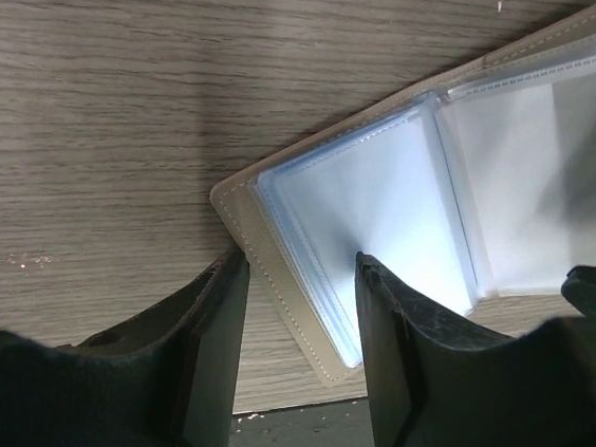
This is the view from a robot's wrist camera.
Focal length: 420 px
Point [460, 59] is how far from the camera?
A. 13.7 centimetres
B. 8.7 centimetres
A.
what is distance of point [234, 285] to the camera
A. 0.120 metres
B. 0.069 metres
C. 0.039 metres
A.
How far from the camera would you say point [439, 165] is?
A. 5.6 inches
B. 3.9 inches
A.
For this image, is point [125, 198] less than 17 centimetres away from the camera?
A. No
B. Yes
B.
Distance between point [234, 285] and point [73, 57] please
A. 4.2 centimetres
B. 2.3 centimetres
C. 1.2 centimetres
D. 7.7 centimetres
D.
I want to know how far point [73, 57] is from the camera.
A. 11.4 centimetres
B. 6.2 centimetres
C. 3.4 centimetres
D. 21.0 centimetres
A.
